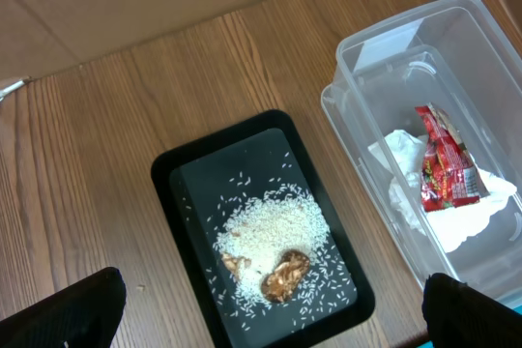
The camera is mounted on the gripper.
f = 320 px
Would the red wrapper survive a crop that discards the left half of the image?
yes
Would a person facing the camera need to reach to their right to get the red wrapper?
no
